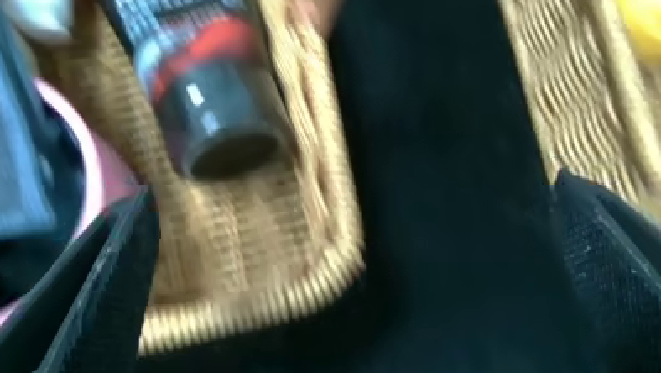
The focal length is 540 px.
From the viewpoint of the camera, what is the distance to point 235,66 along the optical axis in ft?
0.672

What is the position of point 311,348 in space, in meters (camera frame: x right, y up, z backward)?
(-0.008, -0.070, -0.230)

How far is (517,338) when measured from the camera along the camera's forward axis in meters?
0.239

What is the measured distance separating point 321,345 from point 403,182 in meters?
0.083

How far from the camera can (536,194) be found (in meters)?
0.258

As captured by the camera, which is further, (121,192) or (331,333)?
(331,333)

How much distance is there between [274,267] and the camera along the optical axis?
23.2cm

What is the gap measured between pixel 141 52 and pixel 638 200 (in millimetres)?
200

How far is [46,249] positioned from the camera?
16.5cm

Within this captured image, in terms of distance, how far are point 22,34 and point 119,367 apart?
18.8cm

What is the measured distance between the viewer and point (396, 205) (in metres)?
0.251

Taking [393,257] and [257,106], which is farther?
[393,257]

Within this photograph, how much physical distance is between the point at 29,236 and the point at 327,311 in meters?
0.123

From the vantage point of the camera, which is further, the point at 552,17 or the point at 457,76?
the point at 457,76

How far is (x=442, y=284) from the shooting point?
24.3 centimetres

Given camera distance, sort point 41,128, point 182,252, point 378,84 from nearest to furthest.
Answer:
1. point 41,128
2. point 182,252
3. point 378,84

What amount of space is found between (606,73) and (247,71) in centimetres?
13.5

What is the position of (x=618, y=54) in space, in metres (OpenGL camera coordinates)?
(0.105, 0.048, -0.203)

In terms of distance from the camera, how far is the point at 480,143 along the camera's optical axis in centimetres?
26.2

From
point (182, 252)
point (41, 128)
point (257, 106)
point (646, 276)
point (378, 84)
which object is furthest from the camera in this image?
point (378, 84)

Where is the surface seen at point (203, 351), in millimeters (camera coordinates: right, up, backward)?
(-54, -70, -225)

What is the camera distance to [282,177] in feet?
0.788
